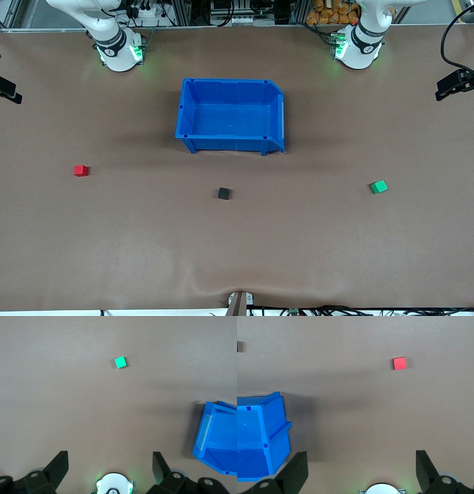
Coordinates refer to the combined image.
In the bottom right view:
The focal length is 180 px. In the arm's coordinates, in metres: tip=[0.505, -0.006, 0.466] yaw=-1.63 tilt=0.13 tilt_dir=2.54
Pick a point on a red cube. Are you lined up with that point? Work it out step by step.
Red cube: pixel (399, 362)
Where the gripper would land: (378, 373)
Gap right in the picture ≈ 0.068 m
Gap up in the picture ≈ 0.037 m
Picture right, in the arm's axes = (cos(yaw), sin(yaw)) = (cos(-1.63), sin(-1.63)) = (-0.059, -0.998)
Picture up, in the arm's axes = (-sin(yaw), cos(yaw)) = (0.998, -0.059)
Move = gap right × picture right + gap up × picture up = 0.068 × (-0.059, -0.998) + 0.037 × (0.998, -0.059) = (0.033, -0.070) m
New position = tip + move = (0.505, -0.006) + (0.033, -0.070) = (0.538, -0.076) m
Length of the move = √(0.033² + (-0.070)²) = 0.077 m
Lined up (within 0.02 m)? 0.077 ≥ 0.02, so no
